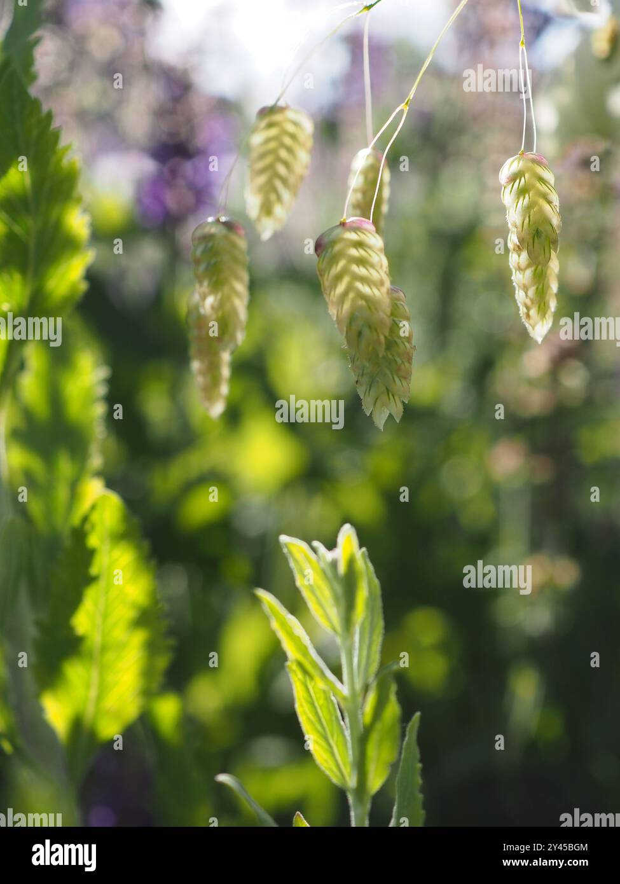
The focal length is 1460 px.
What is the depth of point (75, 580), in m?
0.18
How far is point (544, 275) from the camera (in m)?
0.15
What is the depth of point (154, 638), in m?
0.19
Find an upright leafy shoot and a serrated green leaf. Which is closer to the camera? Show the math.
Upright leafy shoot: pixel (359, 689), depth ≈ 16.1 cm
Serrated green leaf: pixel (101, 634), depth ≈ 18.4 cm
Compare the depths: 16.1 < 18.4
Answer: upright leafy shoot
